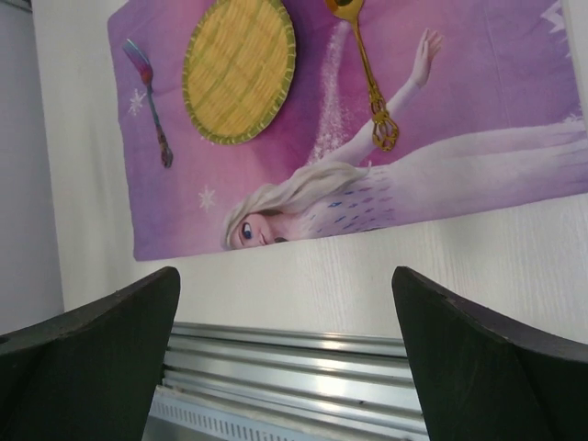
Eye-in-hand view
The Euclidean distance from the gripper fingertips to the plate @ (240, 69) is 35.7 centimeters.
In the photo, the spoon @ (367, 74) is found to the right of the gripper.
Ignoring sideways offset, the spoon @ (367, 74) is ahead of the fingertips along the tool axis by 25.3 centimeters.
